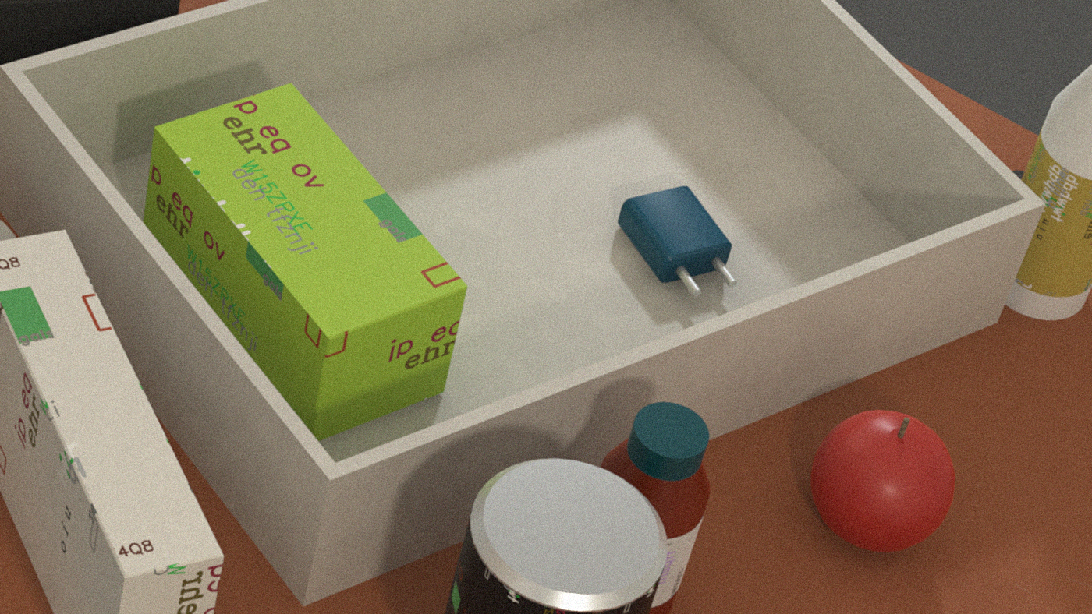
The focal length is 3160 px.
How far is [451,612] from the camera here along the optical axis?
118.6cm

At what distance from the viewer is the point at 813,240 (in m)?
1.465

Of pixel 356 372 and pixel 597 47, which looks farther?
pixel 597 47

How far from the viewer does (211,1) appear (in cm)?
151.0

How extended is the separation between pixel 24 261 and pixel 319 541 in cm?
16.0

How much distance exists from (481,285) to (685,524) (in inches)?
8.14

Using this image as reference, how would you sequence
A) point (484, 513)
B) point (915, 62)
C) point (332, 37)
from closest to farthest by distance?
point (484, 513) < point (332, 37) < point (915, 62)

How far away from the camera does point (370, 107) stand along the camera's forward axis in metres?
1.472

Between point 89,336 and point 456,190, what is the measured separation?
0.271 m

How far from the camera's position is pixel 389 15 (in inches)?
57.41

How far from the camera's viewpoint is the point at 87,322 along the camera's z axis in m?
1.221

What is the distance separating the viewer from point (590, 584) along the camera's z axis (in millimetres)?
1144

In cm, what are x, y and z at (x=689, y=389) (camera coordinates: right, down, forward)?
(6.0, 3.4, 132.3)

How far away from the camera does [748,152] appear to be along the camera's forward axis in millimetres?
1502

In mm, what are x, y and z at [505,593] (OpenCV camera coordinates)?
(-15, 104, 1144)

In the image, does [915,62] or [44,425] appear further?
[915,62]

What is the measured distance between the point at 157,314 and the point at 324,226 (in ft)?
0.266

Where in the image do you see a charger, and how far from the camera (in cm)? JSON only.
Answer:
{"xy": [676, 236], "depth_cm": 142.2}
